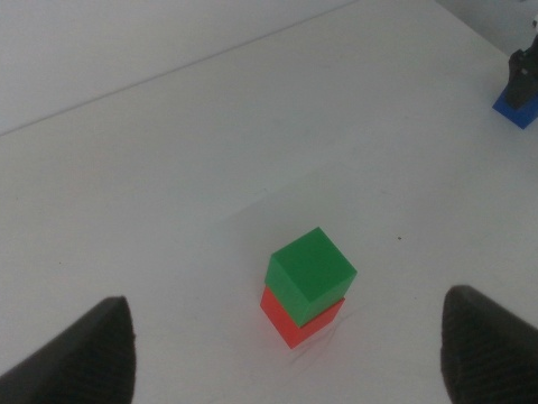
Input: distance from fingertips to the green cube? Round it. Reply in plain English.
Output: 28 cm away.
